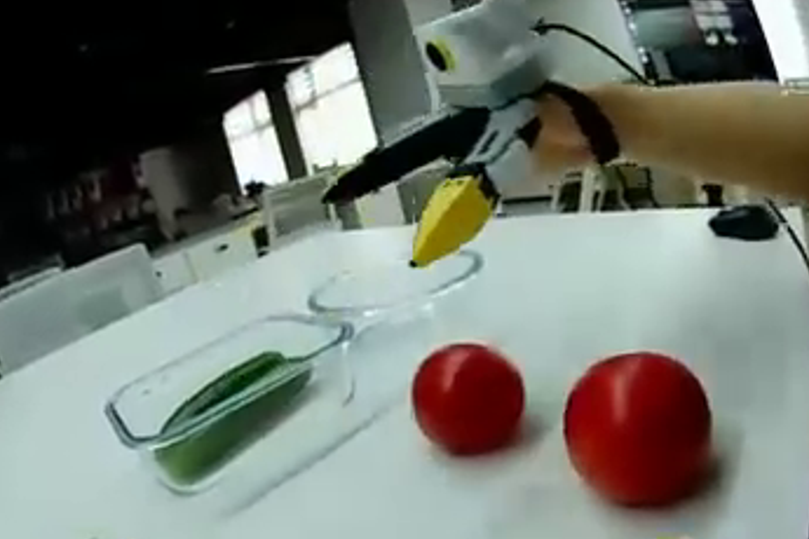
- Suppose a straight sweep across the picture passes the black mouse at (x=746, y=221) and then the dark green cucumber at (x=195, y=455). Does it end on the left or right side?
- left
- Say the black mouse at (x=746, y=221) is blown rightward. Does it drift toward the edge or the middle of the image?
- the edge
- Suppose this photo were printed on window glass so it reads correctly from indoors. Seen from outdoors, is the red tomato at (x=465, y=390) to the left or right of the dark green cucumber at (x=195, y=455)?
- left
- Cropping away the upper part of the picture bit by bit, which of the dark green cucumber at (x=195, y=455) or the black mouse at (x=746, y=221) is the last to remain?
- the dark green cucumber
